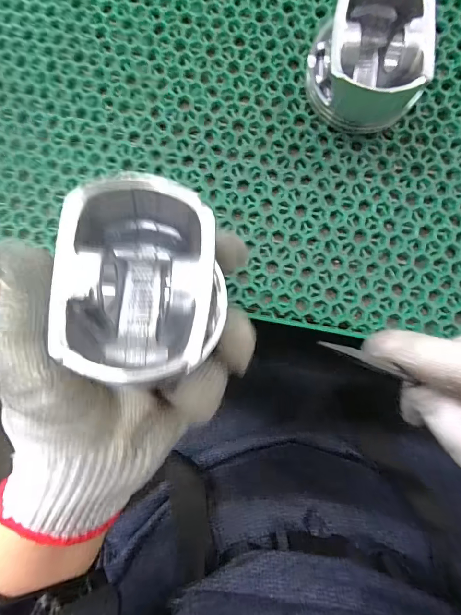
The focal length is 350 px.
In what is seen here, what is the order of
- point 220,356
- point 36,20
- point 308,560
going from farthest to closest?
1. point 36,20
2. point 308,560
3. point 220,356

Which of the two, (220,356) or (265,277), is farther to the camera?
(265,277)

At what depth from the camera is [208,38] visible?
0.827 ft

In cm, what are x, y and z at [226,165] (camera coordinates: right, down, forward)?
(-0.3, -9.9, 24.5)

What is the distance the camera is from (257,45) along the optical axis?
0.250m

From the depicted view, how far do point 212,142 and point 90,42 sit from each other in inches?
4.65

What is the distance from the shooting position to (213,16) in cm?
25.3

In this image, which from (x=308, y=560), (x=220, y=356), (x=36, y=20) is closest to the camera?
(x=220, y=356)

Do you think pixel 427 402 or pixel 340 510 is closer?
pixel 427 402

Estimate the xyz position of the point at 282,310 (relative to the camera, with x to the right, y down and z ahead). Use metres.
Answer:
(0.034, 0.002, 0.235)

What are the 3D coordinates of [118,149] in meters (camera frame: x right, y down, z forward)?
(-0.080, -0.113, 0.249)

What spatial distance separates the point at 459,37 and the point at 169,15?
0.675ft

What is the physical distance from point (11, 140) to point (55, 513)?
0.803ft

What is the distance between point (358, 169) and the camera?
0.241 meters

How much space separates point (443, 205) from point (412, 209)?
0.068 ft

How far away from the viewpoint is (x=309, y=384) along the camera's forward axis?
1.452ft

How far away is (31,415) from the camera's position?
130mm

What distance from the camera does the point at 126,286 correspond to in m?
0.161

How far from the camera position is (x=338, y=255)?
23.7 cm

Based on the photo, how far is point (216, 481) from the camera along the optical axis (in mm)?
326

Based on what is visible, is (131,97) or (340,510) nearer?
(131,97)

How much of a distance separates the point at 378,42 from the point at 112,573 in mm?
485

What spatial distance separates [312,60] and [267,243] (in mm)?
121
